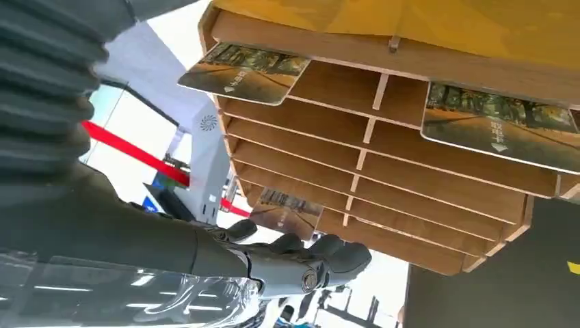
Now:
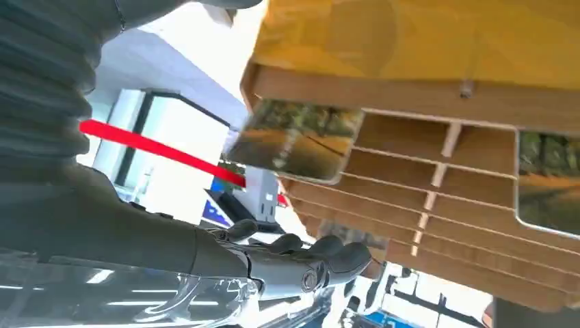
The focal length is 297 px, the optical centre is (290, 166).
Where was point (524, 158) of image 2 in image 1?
[432, 99]
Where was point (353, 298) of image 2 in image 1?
[287, 307]
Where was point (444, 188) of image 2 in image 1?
[373, 144]
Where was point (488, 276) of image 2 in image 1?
[406, 245]
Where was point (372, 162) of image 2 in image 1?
[314, 122]
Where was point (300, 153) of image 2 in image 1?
[249, 83]
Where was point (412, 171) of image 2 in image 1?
[348, 131]
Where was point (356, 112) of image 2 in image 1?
[303, 58]
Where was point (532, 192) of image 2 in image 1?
[434, 119]
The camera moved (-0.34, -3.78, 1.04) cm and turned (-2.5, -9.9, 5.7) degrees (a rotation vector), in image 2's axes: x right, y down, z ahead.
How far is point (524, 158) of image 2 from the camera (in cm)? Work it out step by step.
In image 1: (432, 99)
Lens distortion: small
Without the rotation = (432, 99) rotated by (2.5, 9.9, -5.7) degrees = (494, 59)
Disparity in y = 59 - 158 = -99 px
Pixels from centre = 59 - 166 = -107 px
Depth = (focal length × move down - pixels from centre × move ahead) / disparity = (297 × (-3.78) - (-107) × 1.04) / (-99) = (-1122.66 - (-111.28)) / (-99) = -1011.38 / (-99) = 10.2 cm
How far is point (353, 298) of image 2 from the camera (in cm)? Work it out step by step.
In image 1: (287, 307)
Lens distortion: small
Without the rotation = (287, 307) rotated by (2.5, 9.9, -5.7) degrees = (352, 291)
Disparity in y = 291 - 298 = -7 px, too small to triangulate
Estimated depth ≈ 183.0 cm
